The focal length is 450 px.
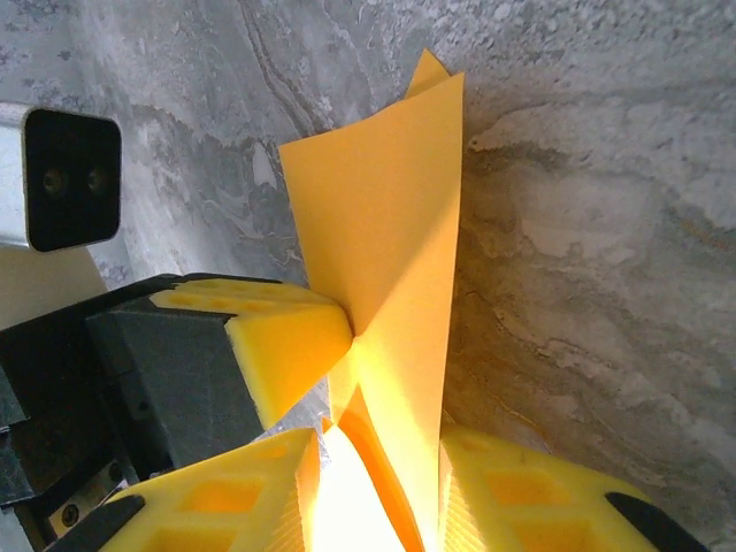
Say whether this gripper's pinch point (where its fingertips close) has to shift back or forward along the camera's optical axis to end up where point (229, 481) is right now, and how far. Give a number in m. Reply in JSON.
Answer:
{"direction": "back", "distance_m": 0.022}

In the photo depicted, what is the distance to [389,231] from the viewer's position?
11.7 centimetres

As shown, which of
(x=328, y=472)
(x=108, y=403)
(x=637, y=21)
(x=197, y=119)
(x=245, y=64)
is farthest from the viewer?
(x=197, y=119)

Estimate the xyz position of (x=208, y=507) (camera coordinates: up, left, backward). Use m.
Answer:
(-0.037, 0.026, -0.071)

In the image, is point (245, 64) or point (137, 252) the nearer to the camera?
point (245, 64)

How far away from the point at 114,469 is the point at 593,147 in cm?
16.4

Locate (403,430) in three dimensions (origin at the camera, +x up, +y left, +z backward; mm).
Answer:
(-45, -10, -132)

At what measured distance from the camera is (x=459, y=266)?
104mm

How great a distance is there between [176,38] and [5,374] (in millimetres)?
186

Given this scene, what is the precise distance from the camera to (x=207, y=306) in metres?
0.137

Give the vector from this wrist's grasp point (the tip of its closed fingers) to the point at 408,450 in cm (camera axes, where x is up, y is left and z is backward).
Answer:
(-1.5, -1.0, -3.8)

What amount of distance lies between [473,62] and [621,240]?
0.143ft

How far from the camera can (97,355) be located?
13.9cm

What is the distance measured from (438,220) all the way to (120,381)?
11.0cm

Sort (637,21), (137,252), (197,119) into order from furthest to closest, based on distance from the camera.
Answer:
(137,252), (197,119), (637,21)

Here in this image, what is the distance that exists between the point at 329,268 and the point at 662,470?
0.337 ft

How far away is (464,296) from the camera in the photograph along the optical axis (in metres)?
0.105

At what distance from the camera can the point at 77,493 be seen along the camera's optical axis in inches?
5.20

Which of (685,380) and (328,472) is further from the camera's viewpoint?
(328,472)

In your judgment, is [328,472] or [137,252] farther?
[137,252]

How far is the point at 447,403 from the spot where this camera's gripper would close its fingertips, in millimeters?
34

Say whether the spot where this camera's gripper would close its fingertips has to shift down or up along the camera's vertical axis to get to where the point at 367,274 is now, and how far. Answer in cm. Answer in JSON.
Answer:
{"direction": "up", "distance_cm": 3.6}

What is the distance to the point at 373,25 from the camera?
10.6 centimetres

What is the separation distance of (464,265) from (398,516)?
0.317 ft

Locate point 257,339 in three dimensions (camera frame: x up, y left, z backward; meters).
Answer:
(-0.018, 0.032, -0.128)

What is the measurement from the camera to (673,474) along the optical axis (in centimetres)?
7.5

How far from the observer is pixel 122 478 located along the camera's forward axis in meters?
0.148
